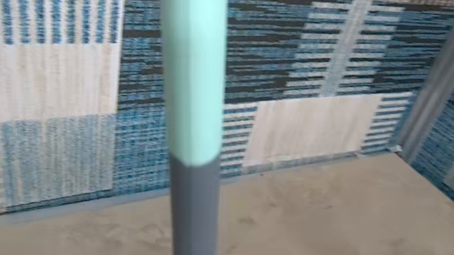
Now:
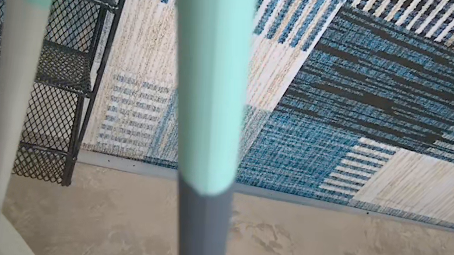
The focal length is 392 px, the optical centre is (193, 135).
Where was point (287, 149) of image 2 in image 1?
[152, 144]
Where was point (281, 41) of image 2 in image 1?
[85, 41]
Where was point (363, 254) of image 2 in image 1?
[259, 214]
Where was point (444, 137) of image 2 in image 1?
[293, 76]
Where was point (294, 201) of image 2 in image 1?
hidden
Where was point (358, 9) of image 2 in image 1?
out of view
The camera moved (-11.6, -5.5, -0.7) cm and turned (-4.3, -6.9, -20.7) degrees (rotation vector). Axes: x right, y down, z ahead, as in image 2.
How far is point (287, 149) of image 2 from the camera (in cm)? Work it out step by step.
In image 1: (152, 144)
Lens distortion: small
Corrected for the turn = (152, 144) rotated by (4.3, 6.9, 20.7) degrees = (203, 109)
Disparity in x = 203 - 287 = -84 px
Pixels from centre = 203 - 193 = 10 px
Depth = (focal length * move right - pixels from centre * move ahead) / disparity = (392 * (-11.6) - 10 * (-0.7)) / (-84) = (-4547.2 - (-7)) / (-84) = -4540.2 / (-84) = 54.0 cm
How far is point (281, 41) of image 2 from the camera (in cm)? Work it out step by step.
In image 1: (85, 41)
Lens distortion: small, but non-square pixels can throw off triangulation
Depth by eye ≈ 42.4 cm
